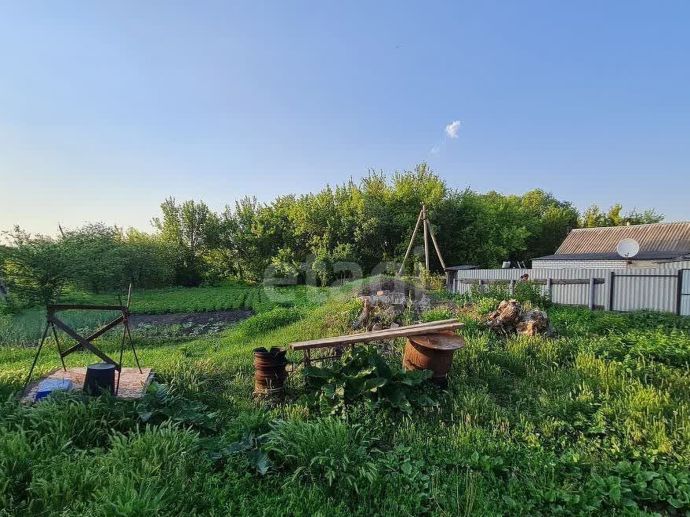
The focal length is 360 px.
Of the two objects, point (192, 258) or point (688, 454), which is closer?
point (688, 454)

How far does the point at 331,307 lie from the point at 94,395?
6.38 meters

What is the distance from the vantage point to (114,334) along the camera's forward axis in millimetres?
9594

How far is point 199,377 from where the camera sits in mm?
5446

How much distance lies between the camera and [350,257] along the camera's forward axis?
20046 millimetres

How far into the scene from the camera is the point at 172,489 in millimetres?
2635

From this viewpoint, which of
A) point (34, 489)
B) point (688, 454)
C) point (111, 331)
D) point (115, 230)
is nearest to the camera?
point (34, 489)

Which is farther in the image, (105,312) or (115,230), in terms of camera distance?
(115,230)

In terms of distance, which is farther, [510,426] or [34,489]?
[510,426]

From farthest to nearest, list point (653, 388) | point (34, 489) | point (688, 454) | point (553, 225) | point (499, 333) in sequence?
point (553, 225)
point (499, 333)
point (653, 388)
point (688, 454)
point (34, 489)

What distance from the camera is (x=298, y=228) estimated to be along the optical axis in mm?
22698

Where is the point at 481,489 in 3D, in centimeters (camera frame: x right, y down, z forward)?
(110, 187, 286)

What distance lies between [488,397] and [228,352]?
16.4 feet

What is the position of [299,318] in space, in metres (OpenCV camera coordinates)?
(-1.33, 1.76, 10.42)

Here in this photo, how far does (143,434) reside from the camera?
3430 mm

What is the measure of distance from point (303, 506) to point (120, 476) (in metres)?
1.33

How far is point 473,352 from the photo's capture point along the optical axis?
5727mm

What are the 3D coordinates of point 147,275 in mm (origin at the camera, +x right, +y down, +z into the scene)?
(-13411, 1169, 24195)

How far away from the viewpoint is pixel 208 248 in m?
27.2

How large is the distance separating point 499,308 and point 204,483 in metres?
6.41

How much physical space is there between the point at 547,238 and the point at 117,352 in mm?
36242

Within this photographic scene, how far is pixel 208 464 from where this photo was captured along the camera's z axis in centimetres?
306

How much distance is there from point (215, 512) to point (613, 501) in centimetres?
300
